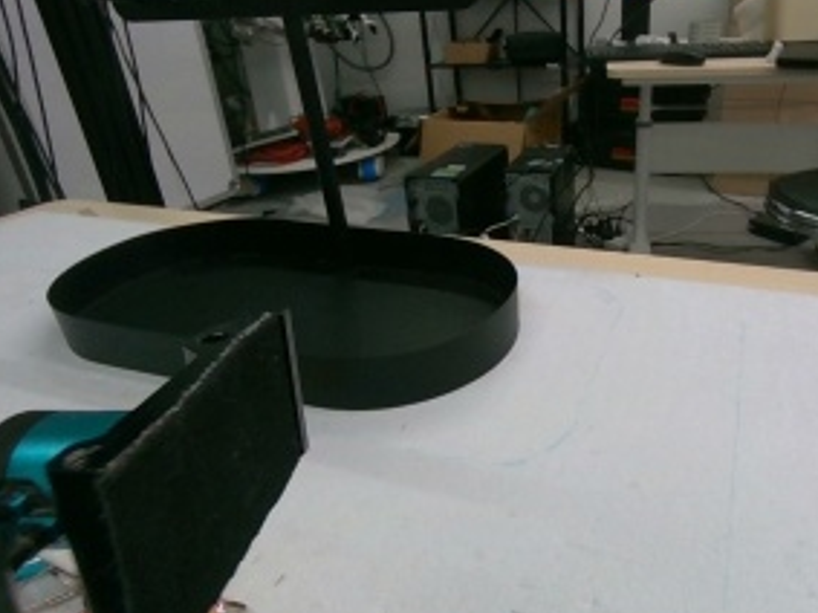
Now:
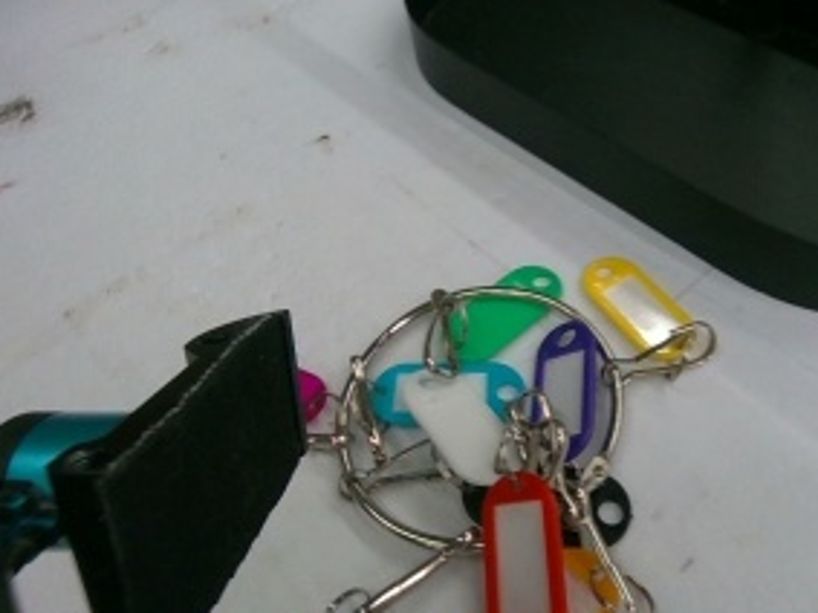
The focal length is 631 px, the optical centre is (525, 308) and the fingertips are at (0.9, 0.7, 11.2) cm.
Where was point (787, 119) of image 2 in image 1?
[366, 314]
